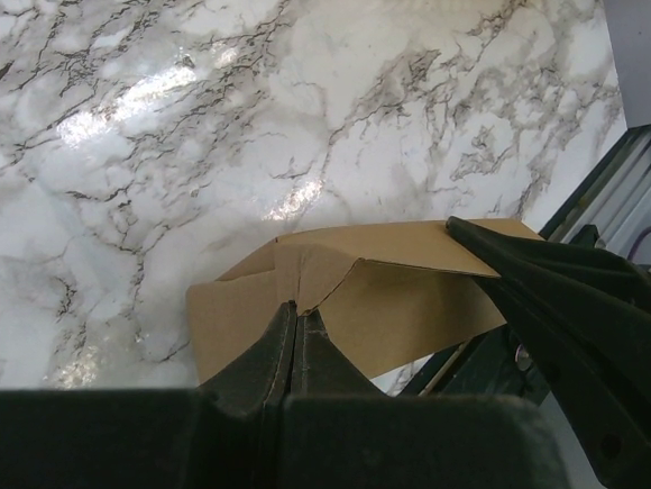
From where the picture was taken, the spot at pixel 300,163 is about 11.1 in away.
Measured from the camera, the spot at pixel 497,60 is 15.7 in away.
The spot at pixel 348,286 appears at a camera distance of 7.0 in.
In the depth comparison of the spot at pixel 122,8 and the spot at pixel 457,93, the closer one is the spot at pixel 122,8.
The image puts the spot at pixel 361,37 at a depth of 12.1 in.
The distance between the lens and the spot at pixel 176,123 is 9.3 in.
